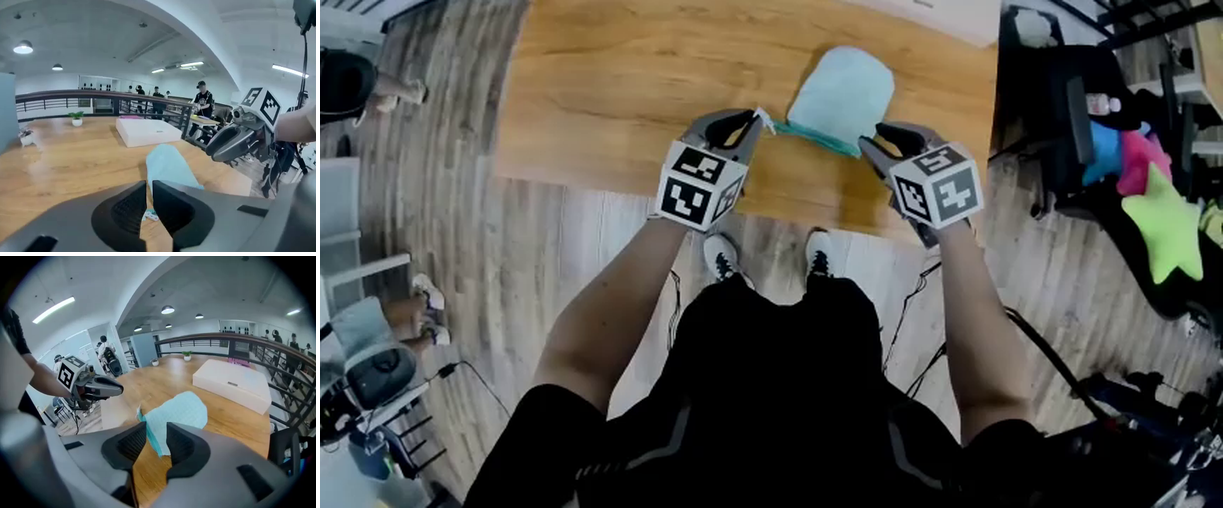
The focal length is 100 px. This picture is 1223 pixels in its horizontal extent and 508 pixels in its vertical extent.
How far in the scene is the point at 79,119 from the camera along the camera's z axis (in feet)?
1.53

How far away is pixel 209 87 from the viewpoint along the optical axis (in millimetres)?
4673

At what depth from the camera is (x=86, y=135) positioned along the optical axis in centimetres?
39.8

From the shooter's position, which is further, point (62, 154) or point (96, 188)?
point (62, 154)

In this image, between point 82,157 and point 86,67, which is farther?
point 86,67

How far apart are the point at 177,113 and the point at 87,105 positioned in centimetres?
599.5

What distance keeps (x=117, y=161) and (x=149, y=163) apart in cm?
11.2

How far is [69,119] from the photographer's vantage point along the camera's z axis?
1.835 ft

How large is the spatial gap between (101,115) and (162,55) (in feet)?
16.61

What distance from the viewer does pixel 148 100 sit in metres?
1.13

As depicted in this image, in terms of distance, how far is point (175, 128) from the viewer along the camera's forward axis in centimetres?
58.4

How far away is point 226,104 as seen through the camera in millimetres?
4102

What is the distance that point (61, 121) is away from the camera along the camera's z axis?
0.49 metres

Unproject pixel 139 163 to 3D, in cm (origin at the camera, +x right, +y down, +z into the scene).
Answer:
(-6.0, 12.6, 29.7)

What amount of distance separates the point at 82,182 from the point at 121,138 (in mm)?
285

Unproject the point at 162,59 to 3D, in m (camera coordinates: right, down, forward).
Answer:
(0.303, -3.715, 4.835)

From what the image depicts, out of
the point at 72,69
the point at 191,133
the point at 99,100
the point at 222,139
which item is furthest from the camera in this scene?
the point at 99,100

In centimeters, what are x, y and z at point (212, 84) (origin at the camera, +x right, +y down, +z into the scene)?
(285.8, -217.5, 456.8)

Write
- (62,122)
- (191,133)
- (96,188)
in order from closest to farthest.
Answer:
(96,188)
(62,122)
(191,133)

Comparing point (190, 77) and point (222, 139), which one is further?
point (190, 77)

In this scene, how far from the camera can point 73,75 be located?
156.31 inches

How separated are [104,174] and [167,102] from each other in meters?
1.23

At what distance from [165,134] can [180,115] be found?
1.32 m
